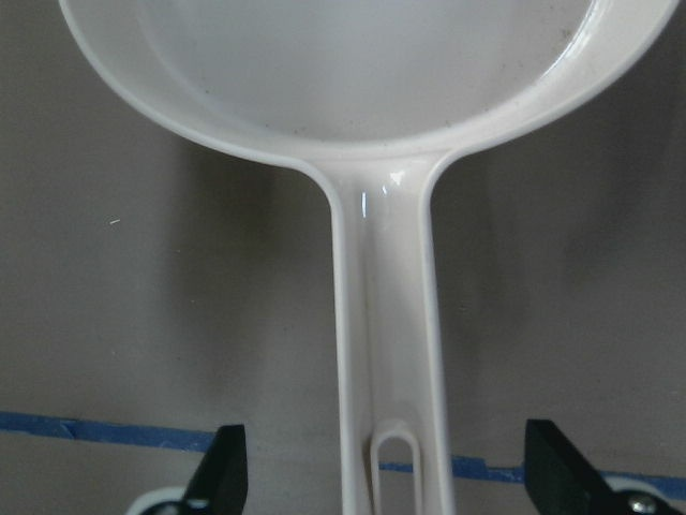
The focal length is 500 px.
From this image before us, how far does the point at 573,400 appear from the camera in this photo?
0.216 metres

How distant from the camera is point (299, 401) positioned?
225 millimetres

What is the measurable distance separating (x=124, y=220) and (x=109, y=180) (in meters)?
0.019

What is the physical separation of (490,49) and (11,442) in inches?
11.07

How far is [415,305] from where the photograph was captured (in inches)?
5.78

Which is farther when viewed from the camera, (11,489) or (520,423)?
(11,489)

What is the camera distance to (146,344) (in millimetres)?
228

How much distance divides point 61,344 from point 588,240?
0.786 ft

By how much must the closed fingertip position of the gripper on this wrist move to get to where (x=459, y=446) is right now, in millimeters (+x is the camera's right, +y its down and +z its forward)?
(39, 26, 61)

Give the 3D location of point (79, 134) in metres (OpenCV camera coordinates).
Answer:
(-0.118, -0.055, 0.221)

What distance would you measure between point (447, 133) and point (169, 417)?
0.579ft

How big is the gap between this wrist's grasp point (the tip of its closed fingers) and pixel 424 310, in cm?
4.6

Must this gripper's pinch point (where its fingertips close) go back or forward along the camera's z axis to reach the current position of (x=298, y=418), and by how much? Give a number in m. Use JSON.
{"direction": "forward", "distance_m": 0.065}

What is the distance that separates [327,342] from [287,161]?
9.1 centimetres

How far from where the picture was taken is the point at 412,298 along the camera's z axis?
0.147 meters

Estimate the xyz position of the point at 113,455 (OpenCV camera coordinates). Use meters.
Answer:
(-0.109, 0.093, 0.234)

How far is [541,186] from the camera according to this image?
20.9 cm

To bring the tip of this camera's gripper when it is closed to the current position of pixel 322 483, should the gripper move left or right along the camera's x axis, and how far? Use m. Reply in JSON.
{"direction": "left", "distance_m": 0.022}

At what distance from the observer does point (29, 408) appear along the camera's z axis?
0.770 feet

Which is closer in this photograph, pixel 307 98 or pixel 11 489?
pixel 307 98

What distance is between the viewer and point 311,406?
0.737 ft

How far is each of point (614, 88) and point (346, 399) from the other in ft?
0.547

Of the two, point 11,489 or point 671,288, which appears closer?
point 671,288

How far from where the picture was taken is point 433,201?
213 millimetres

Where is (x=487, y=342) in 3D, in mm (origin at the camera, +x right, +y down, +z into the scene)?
(61, 37, 216)
